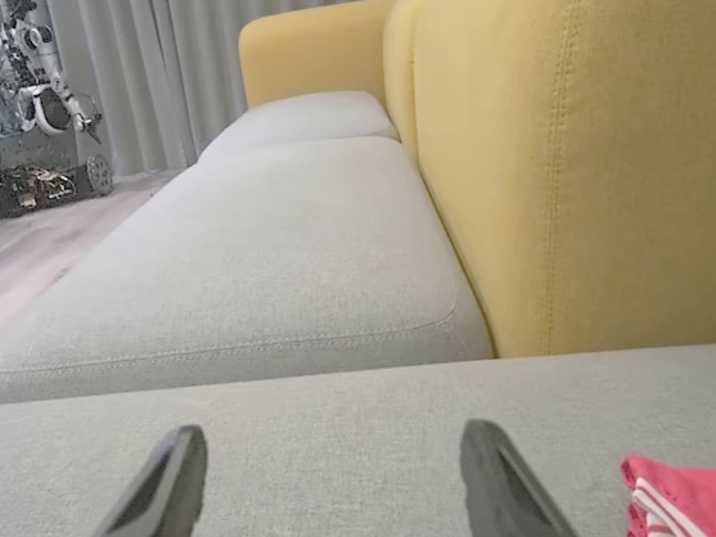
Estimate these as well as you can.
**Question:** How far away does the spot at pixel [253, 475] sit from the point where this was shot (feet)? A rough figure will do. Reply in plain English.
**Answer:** The camera's distance to the spot at pixel [253, 475] comes out to 1ft.

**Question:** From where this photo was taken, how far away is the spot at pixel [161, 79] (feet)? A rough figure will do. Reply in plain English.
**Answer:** The distance from the camera to the spot at pixel [161, 79] is 12ft.

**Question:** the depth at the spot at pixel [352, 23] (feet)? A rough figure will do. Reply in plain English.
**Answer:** The spot at pixel [352, 23] sits 9ft from the camera.

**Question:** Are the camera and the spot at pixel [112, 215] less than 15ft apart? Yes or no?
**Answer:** Yes.

